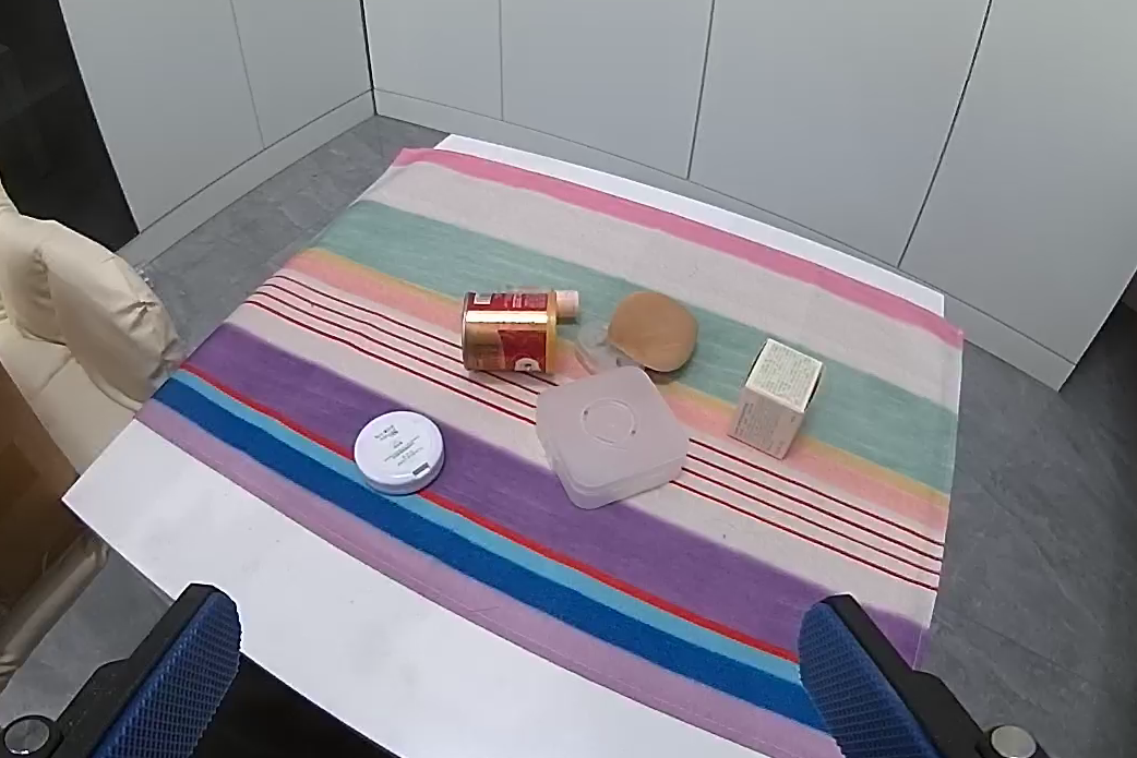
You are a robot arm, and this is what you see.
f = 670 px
- If you resized a life-size image of the striped cloth at (678, 592) to match the actual dimensions of the translucent plastic container at (611, 435), would you be enlarging it?
- No
- To describe the striped cloth at (678, 592) compared to the translucent plastic container at (611, 435) in real life, which word is inaccurate, smaller or bigger?
- Smaller
